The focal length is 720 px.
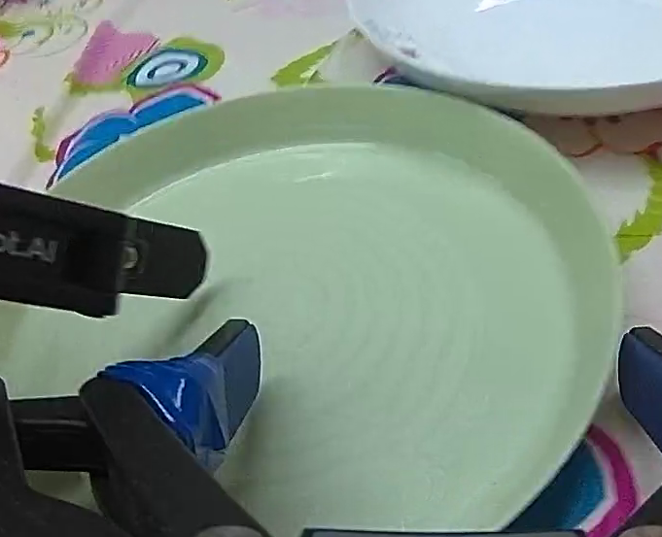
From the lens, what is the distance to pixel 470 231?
0.650ft

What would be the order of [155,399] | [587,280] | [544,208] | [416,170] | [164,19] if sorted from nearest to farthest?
[155,399] → [587,280] → [544,208] → [416,170] → [164,19]

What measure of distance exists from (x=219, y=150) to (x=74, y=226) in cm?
10.2

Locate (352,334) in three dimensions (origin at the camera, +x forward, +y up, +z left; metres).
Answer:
(0.184, -0.017, -0.005)

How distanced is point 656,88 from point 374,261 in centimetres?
9.6

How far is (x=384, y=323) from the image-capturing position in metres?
0.18

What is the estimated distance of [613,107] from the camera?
19.9 cm

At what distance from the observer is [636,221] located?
0.19 meters

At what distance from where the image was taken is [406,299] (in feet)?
0.61

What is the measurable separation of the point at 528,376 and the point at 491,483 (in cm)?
2.9

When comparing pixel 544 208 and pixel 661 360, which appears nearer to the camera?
pixel 661 360

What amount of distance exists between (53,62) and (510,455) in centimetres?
31.2

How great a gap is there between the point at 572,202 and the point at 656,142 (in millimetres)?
62

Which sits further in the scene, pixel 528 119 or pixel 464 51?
pixel 464 51

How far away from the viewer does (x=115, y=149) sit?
22.8 centimetres

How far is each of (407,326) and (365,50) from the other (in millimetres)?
158

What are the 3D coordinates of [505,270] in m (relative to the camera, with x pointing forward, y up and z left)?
(0.186, -0.001, -0.045)

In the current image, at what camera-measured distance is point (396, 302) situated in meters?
0.19

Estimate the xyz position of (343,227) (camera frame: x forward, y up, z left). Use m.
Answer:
(0.211, 0.012, -0.004)

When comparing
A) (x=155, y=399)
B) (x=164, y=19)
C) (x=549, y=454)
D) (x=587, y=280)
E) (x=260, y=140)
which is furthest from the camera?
(x=164, y=19)

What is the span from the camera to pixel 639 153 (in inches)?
8.49

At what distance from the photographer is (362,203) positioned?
216 millimetres

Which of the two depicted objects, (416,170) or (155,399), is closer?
(155,399)
